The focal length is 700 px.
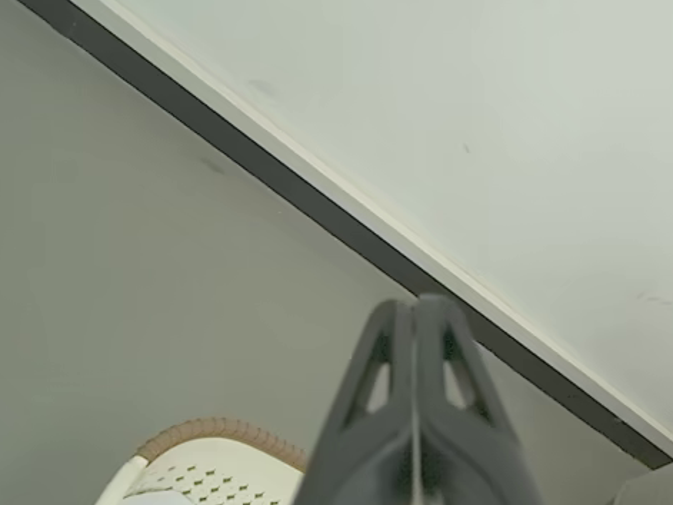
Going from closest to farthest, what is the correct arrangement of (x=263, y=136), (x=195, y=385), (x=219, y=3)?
(x=195, y=385)
(x=219, y=3)
(x=263, y=136)

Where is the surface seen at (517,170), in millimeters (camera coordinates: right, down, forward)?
(193, -86, 729)

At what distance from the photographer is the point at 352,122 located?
742 mm

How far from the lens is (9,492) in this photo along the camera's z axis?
49.7 centimetres

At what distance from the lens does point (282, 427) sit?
65.0 centimetres

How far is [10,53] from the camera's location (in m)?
0.705

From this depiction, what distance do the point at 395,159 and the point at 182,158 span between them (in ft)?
0.746

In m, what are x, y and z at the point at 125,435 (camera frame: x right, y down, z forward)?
(-0.165, 0.145, 0.566)

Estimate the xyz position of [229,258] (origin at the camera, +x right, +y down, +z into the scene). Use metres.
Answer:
(-0.107, 0.006, 0.729)

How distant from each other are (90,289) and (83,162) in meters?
0.138

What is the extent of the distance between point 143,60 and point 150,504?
0.463 metres

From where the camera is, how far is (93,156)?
27.51 inches

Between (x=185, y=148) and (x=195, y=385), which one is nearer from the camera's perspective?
(x=195, y=385)

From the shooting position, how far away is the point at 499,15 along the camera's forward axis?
633mm

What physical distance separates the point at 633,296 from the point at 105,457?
593 millimetres

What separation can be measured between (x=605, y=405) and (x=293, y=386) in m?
0.466

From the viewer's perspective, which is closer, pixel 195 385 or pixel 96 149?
pixel 195 385

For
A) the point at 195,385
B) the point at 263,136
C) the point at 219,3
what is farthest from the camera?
the point at 263,136

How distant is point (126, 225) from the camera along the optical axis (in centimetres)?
67.8

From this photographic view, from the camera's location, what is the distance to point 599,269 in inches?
30.82

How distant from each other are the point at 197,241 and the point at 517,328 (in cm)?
40.6

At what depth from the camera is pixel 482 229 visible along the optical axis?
78.9cm
